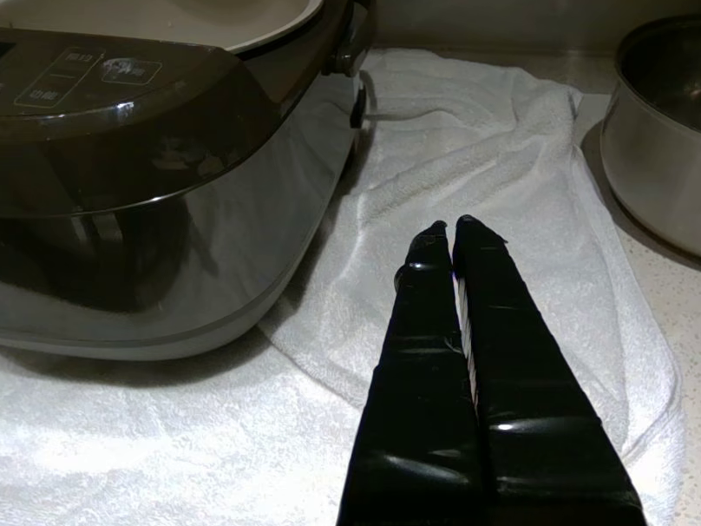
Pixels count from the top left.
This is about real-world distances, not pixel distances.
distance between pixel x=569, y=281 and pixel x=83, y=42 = 334 millimeters
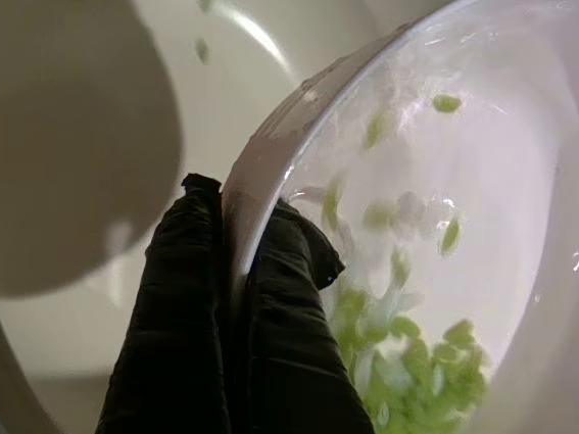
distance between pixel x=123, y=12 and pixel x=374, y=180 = 164 millimeters
